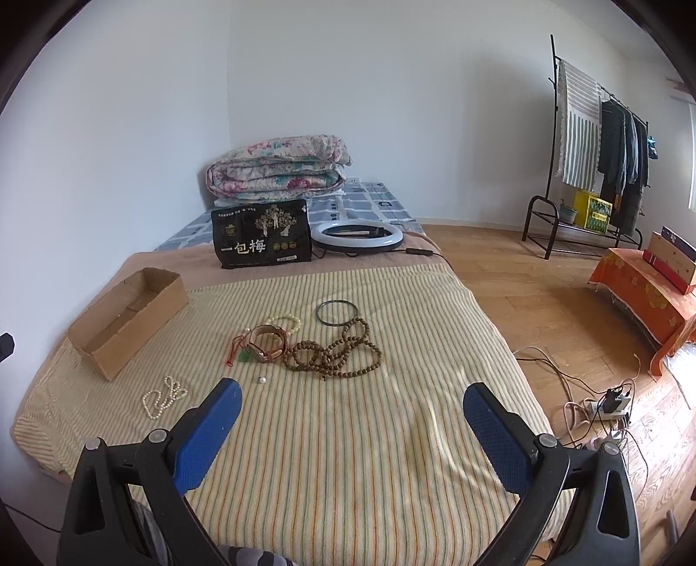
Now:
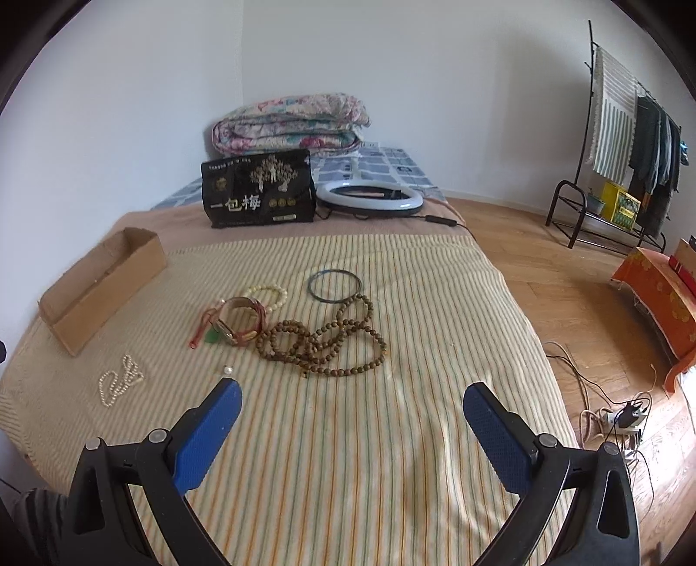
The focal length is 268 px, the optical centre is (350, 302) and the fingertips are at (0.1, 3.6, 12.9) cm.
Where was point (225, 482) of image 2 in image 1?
[270, 461]
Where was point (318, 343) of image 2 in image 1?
[331, 355]
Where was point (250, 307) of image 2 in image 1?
[273, 333]
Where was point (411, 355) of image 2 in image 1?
[401, 358]
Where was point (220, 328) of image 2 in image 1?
[252, 349]
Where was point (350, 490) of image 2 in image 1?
[367, 455]
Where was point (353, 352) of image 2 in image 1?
[358, 359]
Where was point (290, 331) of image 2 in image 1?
[308, 348]
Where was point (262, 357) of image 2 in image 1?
[288, 369]
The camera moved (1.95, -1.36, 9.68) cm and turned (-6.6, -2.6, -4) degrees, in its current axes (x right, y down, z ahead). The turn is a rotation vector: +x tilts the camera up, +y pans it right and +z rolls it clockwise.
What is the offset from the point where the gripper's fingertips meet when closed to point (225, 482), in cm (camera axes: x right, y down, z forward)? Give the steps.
In image 1: (270, 461)
Lens distortion: too large to triangulate
Estimated depth ≈ 16.6 cm
Right of the camera ≈ -10.3 cm
Down from the camera ≈ 14.8 cm
Offset = (right, down, depth) - fingertips = (-10.3, 14.8, 16.6) - (0.1, 3.6, 12.9) = (-10.4, 11.2, 3.7) cm
Between the fingers? no
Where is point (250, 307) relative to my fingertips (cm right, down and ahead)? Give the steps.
In image 1: (273, 333)
Lens distortion: small
With the camera's turn undone = (273, 333) rotated by (6.6, 2.6, 4) degrees = (286, 297)
Parallax in x = 286 - 250 = 36 px
Pixels from centre = 286 - 350 = -64 px
Depth = (focal length × move right - pixels from centre × move ahead) / parallax = (268 × 1.95 - (-64) × 9.68) / 36 = (522.6 - (-619.52)) / 36 = 1142.12 / 36 = 31.7 cm
Right of the camera ≈ -12.4 cm
Down from the camera ≈ 0.6 cm
Offset = (right, down, depth) - fingertips = (-12.4, 0.6, 31.7) - (0.1, 3.6, 12.9) = (-12.5, -3.0, 18.8) cm
Between the fingers? no
